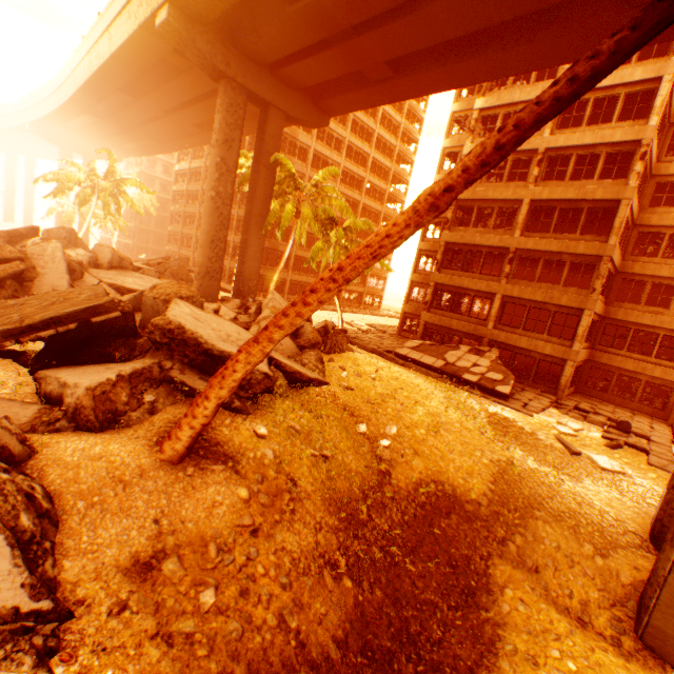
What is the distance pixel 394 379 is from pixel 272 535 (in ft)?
31.3

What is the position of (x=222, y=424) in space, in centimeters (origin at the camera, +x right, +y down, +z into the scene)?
(-235, 181, 692)

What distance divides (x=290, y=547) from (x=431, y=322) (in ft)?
70.9

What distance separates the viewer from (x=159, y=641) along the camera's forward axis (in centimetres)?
387

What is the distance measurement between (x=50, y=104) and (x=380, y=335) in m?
45.5

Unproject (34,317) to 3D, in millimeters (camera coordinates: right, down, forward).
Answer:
(-5861, -377, 6523)

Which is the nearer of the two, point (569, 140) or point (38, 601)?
point (38, 601)

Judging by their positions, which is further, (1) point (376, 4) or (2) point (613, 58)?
(1) point (376, 4)

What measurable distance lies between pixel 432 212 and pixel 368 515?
6.51m

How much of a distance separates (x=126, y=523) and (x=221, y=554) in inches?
55.8

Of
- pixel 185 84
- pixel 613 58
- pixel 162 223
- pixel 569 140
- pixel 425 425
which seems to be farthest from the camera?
pixel 162 223

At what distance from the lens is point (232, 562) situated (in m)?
5.06

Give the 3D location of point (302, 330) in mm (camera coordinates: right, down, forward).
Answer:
(-1437, -287, 14148)

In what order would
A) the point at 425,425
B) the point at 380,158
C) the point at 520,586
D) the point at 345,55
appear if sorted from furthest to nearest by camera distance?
the point at 380,158 → the point at 345,55 → the point at 425,425 → the point at 520,586

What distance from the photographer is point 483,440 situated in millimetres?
12180

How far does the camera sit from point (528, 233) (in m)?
21.2

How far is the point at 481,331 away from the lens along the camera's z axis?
74.9ft

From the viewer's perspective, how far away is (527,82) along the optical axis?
24.4m

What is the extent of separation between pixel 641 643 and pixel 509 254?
19266mm

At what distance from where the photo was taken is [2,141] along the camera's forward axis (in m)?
59.5

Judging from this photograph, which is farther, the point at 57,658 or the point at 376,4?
the point at 376,4

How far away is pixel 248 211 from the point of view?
23141mm

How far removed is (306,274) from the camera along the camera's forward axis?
4294 cm
